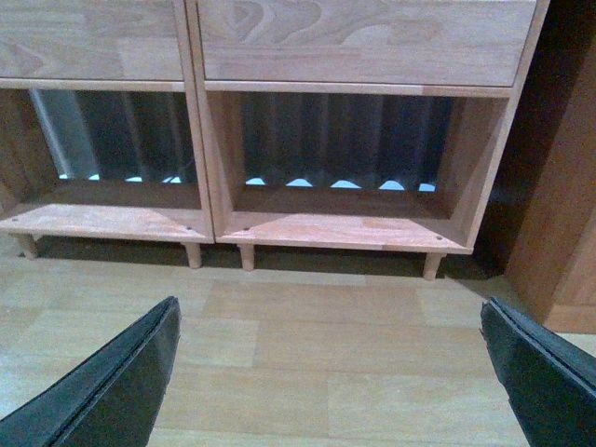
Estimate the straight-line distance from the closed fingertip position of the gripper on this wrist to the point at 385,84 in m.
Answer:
0.64

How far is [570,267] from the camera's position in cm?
71.3

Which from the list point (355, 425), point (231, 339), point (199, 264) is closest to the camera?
point (355, 425)

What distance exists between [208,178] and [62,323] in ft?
1.47

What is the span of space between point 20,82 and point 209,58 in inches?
15.24

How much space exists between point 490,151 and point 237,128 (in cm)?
58.9

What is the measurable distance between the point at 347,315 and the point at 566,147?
54.8cm

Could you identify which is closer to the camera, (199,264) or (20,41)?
(20,41)

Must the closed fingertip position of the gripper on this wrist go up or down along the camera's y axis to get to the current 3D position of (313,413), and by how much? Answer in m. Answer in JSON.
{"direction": "down", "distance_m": 0.301}

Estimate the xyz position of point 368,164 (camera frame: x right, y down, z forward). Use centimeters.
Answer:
(20.4, -18.6, 108.6)

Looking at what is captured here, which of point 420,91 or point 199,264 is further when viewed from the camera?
point 199,264

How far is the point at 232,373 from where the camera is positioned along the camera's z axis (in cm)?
70.8

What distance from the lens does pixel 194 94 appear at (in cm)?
70.3

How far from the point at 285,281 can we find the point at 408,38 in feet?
1.89

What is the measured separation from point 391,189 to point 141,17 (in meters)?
0.76

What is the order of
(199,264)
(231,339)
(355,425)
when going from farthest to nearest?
(199,264)
(231,339)
(355,425)

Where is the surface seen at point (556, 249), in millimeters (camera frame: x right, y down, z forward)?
(526, 44, 749)

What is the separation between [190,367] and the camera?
719mm

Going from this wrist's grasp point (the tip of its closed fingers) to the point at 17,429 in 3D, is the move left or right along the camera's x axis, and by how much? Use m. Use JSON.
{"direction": "left", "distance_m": 0.052}

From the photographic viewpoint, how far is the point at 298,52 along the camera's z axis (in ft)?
2.11

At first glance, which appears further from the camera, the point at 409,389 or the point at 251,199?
the point at 251,199

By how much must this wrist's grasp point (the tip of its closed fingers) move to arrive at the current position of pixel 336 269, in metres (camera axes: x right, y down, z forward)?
(0.089, 0.083, 0.840)

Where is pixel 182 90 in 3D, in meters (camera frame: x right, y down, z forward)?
(-0.220, -0.261, 0.702)

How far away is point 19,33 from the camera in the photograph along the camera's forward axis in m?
0.66

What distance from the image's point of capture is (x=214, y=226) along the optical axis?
0.91m

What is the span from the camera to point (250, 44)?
64.4cm

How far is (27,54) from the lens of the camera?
68.4 cm
